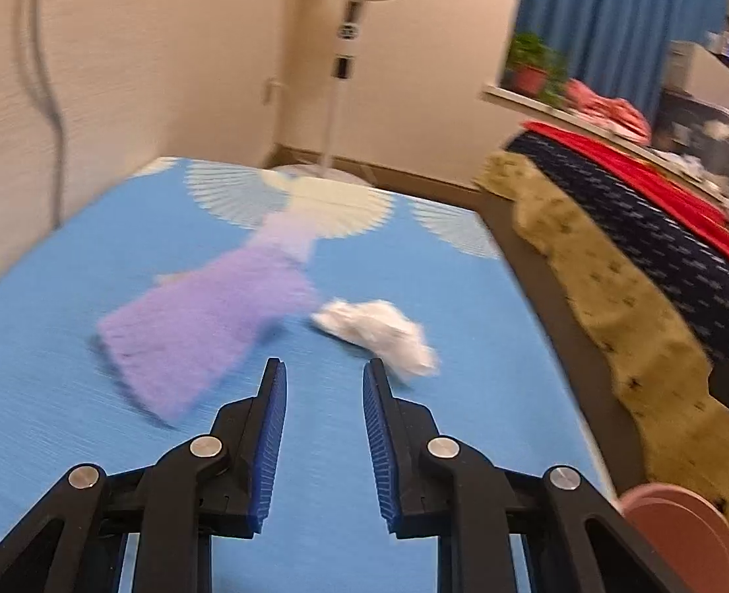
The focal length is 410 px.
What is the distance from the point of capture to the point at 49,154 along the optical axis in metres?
0.26

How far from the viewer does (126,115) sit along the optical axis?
37.3 centimetres

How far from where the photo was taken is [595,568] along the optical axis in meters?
0.05

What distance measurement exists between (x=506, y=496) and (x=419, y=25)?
59.54 inches

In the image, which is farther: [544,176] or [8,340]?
[544,176]

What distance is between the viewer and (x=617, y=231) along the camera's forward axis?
55.6cm

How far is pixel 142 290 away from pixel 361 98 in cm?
130.4

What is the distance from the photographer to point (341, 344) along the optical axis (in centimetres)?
29.2

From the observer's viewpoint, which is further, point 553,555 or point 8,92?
point 8,92

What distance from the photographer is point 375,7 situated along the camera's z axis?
115.3 cm

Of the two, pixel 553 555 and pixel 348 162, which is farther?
pixel 348 162

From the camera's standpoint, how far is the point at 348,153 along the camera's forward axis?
58.22 inches

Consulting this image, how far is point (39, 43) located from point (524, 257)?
3.003ft

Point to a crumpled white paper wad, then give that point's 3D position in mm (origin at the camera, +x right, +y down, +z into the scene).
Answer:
(379, 333), at (10, 25, 278)

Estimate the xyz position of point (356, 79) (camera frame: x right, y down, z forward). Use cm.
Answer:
(-1.6, -77.4, 131.3)

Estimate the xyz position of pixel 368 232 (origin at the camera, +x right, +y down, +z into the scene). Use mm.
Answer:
(5, -71, 444)

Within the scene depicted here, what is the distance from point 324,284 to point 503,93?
1377 millimetres

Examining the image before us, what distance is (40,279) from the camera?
0.24 metres

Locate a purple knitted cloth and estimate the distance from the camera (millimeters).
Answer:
[208,326], 236 millimeters

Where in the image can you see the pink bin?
(683, 545)
